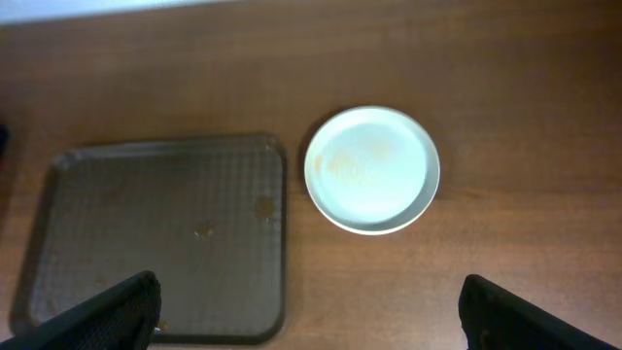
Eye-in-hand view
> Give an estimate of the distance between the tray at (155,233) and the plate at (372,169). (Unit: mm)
Roughly 346 millimetres.
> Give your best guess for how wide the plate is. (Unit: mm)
Roughly 197 millimetres.
